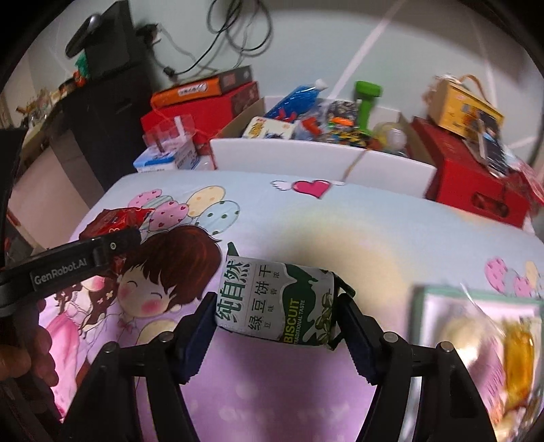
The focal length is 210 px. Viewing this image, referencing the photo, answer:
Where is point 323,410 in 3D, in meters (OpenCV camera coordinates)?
(0.041, 0.147, 0.132)

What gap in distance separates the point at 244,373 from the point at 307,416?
69 mm

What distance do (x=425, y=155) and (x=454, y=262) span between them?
0.22 m

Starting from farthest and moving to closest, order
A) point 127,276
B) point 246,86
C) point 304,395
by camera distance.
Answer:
point 246,86 → point 127,276 → point 304,395

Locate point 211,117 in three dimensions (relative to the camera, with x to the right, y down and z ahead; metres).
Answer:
(-0.155, -0.294, 0.425)

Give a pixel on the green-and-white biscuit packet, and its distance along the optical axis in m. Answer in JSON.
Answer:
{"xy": [277, 300], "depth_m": 0.100}

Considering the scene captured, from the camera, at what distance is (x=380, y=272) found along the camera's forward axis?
0.682 ft

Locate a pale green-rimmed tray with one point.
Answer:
(476, 294)

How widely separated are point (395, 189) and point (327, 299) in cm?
30.8

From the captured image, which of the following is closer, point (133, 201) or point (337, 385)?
point (337, 385)

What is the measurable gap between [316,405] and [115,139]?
28.05 inches

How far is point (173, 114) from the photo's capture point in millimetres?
433

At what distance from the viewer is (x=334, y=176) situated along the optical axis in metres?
0.34

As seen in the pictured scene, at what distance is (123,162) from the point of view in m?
0.47

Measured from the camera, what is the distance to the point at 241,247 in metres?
0.24

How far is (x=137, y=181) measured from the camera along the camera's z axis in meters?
0.37

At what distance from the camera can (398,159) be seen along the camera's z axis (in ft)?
0.91

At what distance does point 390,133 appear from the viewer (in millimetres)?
325

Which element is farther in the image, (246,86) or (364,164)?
(246,86)
